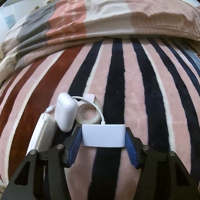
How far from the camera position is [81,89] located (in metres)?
0.17

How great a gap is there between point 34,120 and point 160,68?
0.939 ft

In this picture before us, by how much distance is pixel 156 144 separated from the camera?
0.316 ft

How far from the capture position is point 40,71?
24.9 cm

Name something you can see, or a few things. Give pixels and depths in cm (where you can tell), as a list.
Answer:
- thin cable (100, 113)
- earbud case (65, 113): 11.0 cm
- clear tape roll (88, 114)
- white rectangular adapter (103, 135): 10.7 cm

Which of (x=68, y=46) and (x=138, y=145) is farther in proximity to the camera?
(x=68, y=46)

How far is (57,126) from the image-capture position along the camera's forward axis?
0.432ft

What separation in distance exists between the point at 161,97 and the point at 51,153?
0.554ft

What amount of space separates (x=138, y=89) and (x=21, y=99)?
0.906 feet

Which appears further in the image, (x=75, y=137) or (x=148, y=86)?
(x=148, y=86)

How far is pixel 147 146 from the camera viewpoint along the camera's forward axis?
0.07m

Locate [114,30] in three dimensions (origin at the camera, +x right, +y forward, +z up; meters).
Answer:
(0.049, 0.256, 0.237)

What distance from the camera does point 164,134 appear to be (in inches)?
3.96

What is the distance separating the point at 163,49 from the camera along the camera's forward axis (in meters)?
0.23

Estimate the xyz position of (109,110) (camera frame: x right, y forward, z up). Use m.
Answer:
(0.014, 0.138, -0.015)

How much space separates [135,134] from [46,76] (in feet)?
0.80

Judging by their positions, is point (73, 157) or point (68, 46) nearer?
point (73, 157)

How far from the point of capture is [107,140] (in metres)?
0.10
